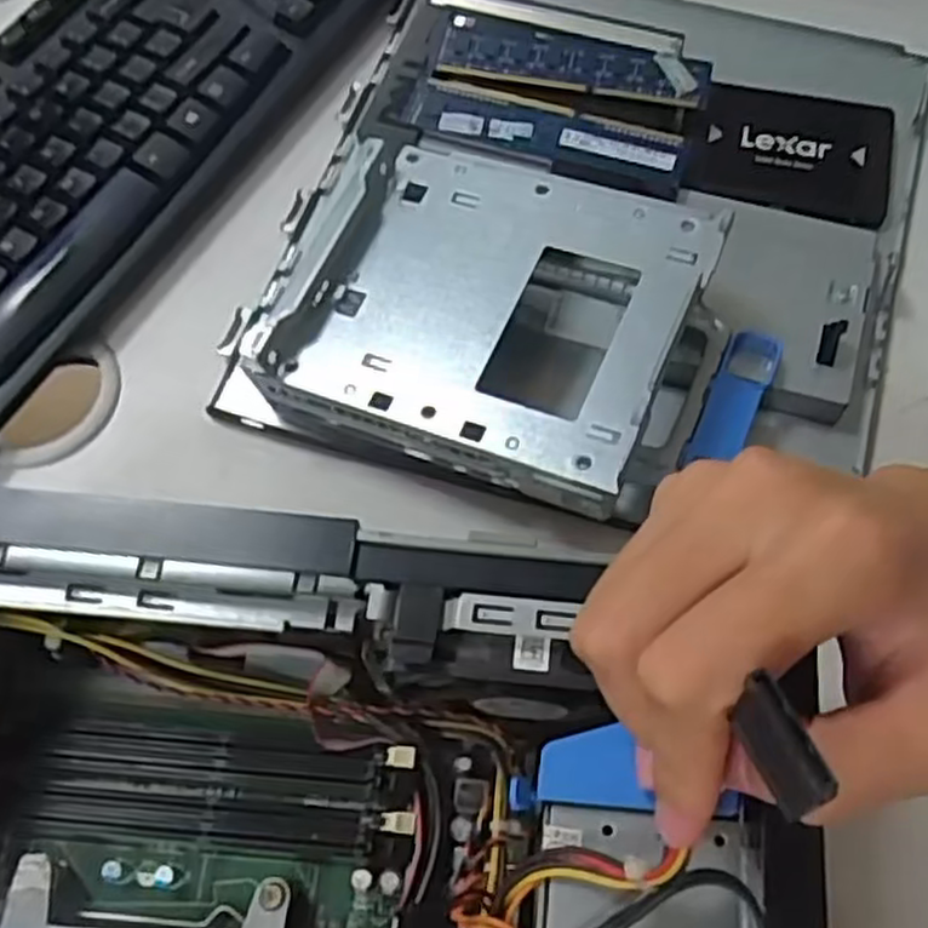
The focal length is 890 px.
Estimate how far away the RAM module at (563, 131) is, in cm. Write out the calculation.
Endpoints: (410, 102), (682, 171)
Real span ~ 13.0 cm
Span in the image = sqrt((682 - 410)**2 + (171 - 102)**2) = 281 px
Distance = focal length * real span / span in the image = 890 * 13.0 / 281 = 41.2 cm
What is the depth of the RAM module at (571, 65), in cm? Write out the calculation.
Endpoints: (440, 43), (710, 77)
Real span ~ 13.0 cm
Span in the image = sqrt((710 - 440)**2 + (77 - 43)**2) = 272 px
Distance = focal length * real span / span in the image = 890 * 13.0 / 272 = 42.5 cm
